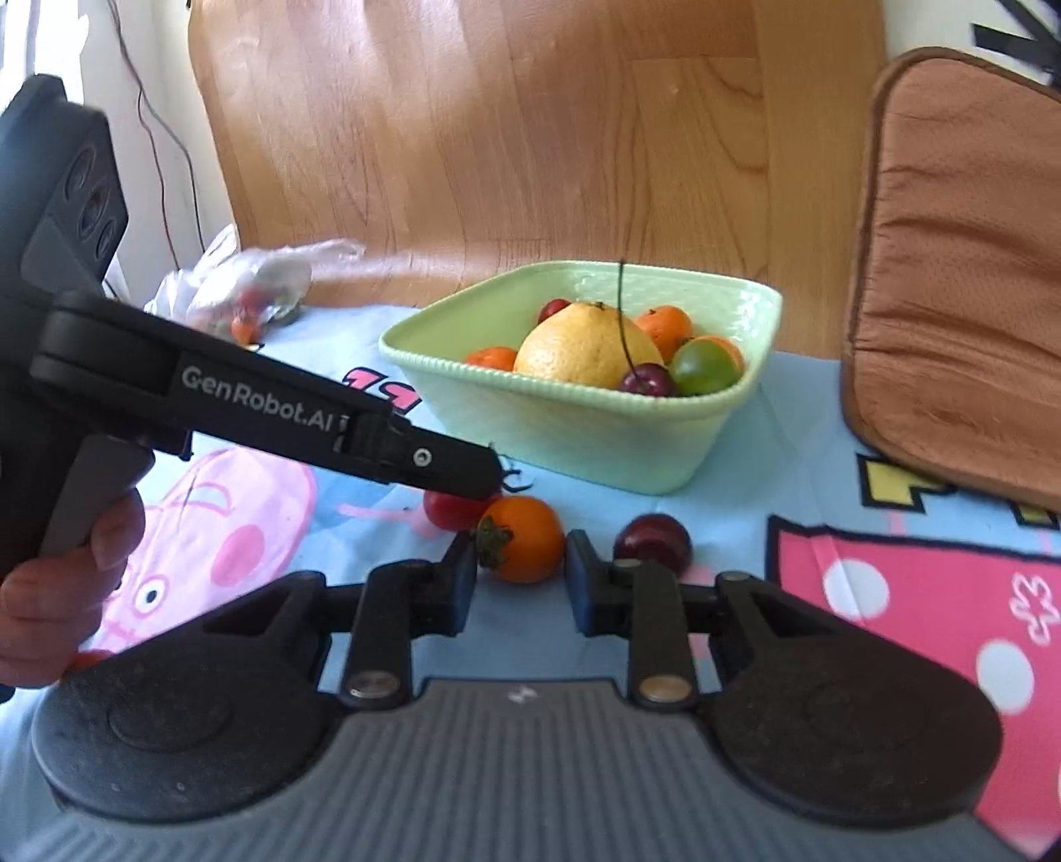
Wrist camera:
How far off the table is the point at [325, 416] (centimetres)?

8.7 cm.

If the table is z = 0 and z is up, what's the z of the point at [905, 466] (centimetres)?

0.0 cm.

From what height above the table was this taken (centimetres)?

13.4 cm.

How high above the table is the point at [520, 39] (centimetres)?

21.7 cm.

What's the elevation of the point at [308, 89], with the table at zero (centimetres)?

24.1 cm.

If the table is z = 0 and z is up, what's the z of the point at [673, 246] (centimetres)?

4.5 cm.

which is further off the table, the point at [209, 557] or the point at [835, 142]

The point at [835, 142].

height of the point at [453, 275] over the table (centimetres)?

1.6 cm.

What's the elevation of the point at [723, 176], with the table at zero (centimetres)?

10.2 cm.

